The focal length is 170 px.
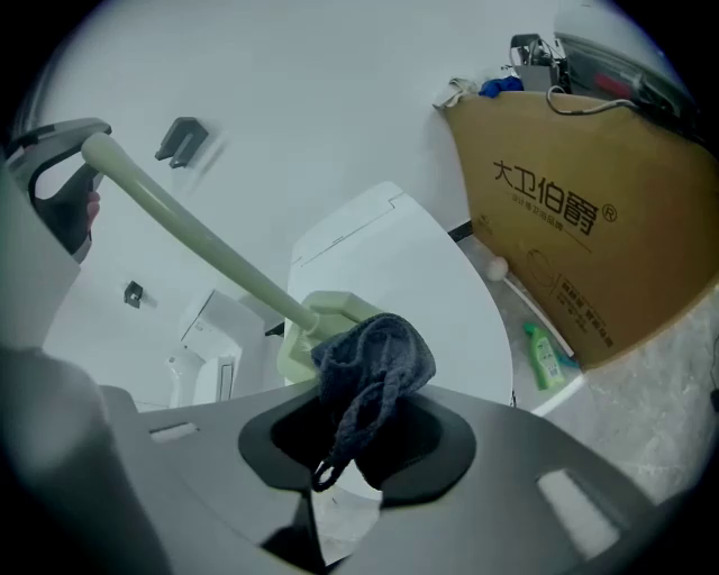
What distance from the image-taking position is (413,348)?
0.088 metres

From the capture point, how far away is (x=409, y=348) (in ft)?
0.290

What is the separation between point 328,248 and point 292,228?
13.60 inches

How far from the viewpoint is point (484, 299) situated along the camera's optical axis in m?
0.185

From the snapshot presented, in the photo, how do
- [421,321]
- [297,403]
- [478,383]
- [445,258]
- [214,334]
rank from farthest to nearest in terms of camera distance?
[214,334], [445,258], [421,321], [478,383], [297,403]

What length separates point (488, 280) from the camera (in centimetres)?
65.0

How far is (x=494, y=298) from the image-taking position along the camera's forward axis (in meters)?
0.599

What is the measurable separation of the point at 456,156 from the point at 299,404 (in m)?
0.882

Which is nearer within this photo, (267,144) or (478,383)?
(478,383)

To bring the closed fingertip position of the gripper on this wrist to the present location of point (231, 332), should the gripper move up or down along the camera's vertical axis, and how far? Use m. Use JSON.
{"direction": "down", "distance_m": 0.125}

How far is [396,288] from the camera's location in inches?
10.66

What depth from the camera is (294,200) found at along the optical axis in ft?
1.960

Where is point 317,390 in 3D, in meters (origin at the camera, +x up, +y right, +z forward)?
(-0.051, -0.022, 0.079)

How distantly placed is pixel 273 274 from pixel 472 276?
0.881 m

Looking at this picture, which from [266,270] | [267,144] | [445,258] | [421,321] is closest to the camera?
[421,321]

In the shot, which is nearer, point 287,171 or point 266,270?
point 287,171

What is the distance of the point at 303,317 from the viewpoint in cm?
12.2

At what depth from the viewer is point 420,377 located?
0.080 meters

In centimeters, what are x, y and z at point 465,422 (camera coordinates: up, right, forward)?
(-5.0, 4.0, 4.9)

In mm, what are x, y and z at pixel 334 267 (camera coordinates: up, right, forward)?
(58, -61, 393)

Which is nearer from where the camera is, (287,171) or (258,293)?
(258,293)

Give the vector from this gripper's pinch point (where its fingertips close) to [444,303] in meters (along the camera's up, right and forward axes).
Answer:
(0.038, 0.121, 0.108)

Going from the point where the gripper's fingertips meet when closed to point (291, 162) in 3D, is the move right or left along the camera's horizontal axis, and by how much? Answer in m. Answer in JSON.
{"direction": "left", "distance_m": 0.238}

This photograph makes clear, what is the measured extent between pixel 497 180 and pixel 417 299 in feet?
1.861

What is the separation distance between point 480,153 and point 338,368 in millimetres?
736

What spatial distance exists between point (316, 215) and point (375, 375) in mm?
708

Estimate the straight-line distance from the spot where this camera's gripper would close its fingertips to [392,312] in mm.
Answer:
158
